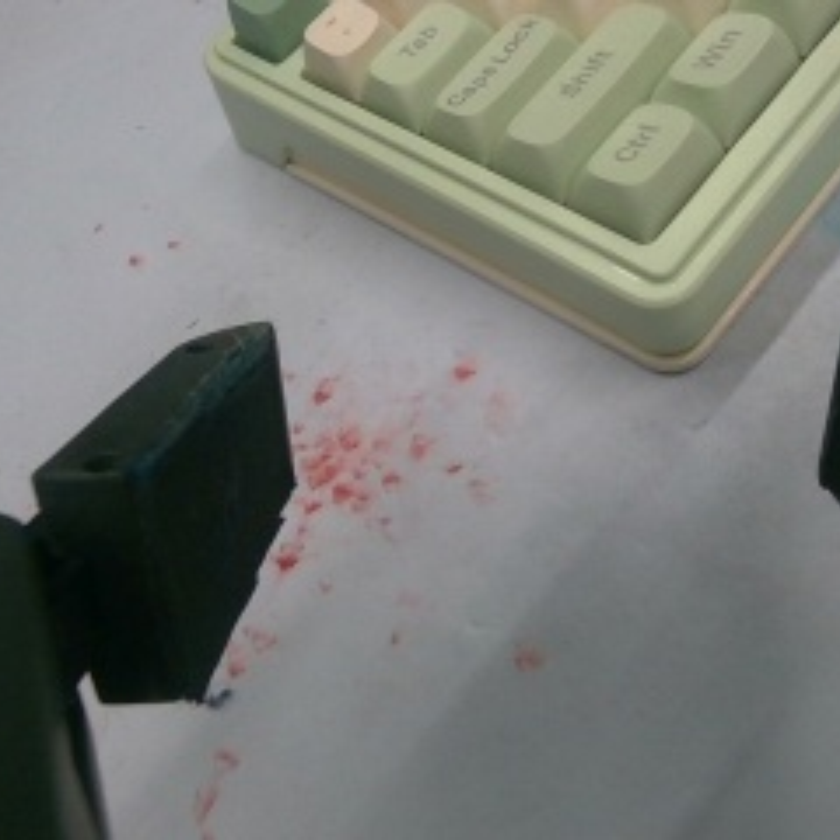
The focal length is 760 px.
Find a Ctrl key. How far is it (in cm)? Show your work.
Location: (638, 180)
Endpoints: (605, 221), (688, 118)
Size in the image = √((688 - 605)² + (221 - 118)²) = 132 px
True size ≈ 2.1 cm
Depth = focal length · true size / size in the image = 760 · 2.1 / 132 = 12.1 cm
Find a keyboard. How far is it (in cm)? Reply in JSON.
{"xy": [607, 145], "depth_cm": 12.9}
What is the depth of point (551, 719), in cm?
11.8
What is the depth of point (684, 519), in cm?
12.6
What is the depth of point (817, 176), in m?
0.136
